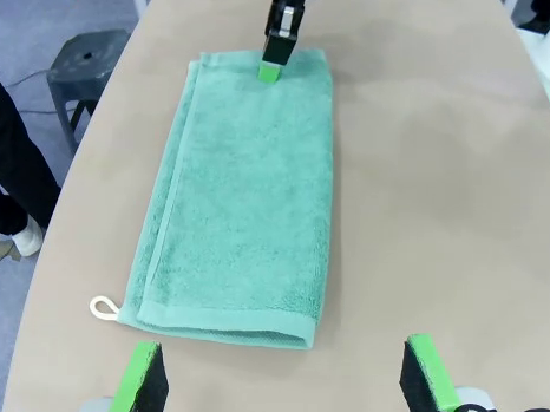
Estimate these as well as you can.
teleop here, will the towel at (250, 202) fit between the pads at 400 millimeters open? (yes/no)
Answer: yes
the towel at (250, 202) or the stool at (85, 65) nearer to camera
Answer: towel
